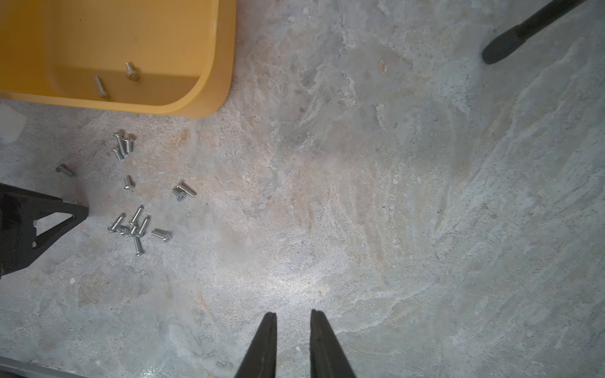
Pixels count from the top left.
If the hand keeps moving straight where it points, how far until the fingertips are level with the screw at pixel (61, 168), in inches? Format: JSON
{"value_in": 7.2}
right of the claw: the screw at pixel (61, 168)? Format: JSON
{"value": false}
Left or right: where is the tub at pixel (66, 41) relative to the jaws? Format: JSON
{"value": "left"}
